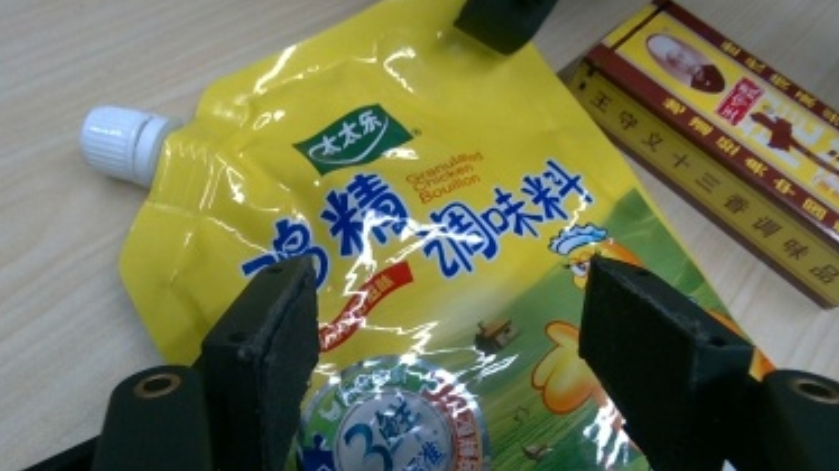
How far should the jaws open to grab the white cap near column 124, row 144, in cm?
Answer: Best guess: 2.1 centimeters.
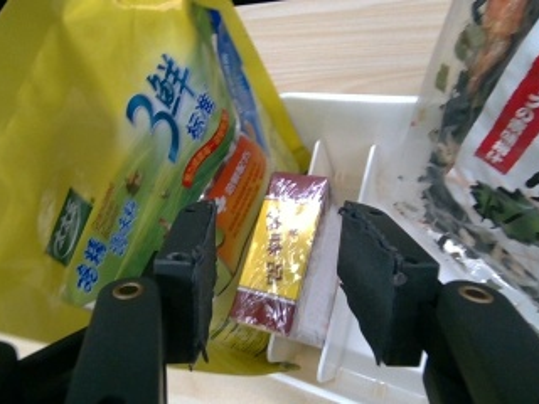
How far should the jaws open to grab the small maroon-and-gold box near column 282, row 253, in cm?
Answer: Best guess: 2.2 centimeters.
